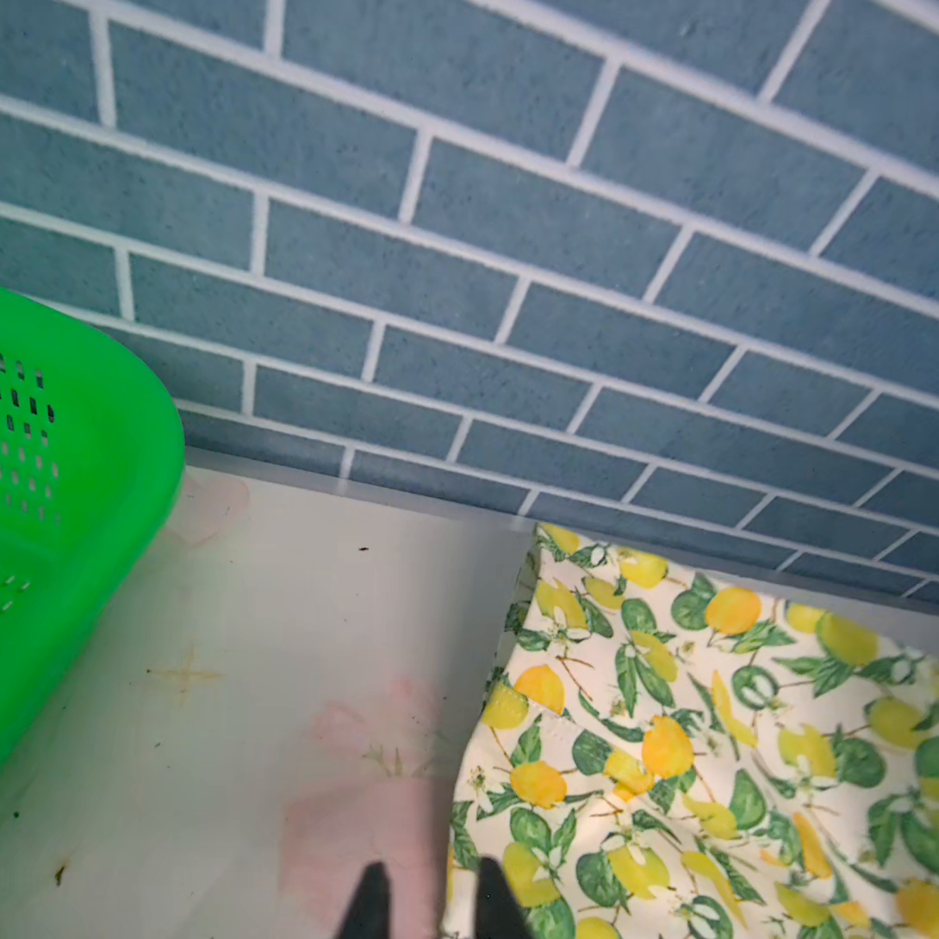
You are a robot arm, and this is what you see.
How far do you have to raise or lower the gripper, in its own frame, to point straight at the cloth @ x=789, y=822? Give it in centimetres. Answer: Down 13.5 centimetres.
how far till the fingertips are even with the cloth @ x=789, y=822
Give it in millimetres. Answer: 121 millimetres.
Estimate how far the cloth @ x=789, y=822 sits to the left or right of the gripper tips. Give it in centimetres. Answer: Right 16.9 centimetres.
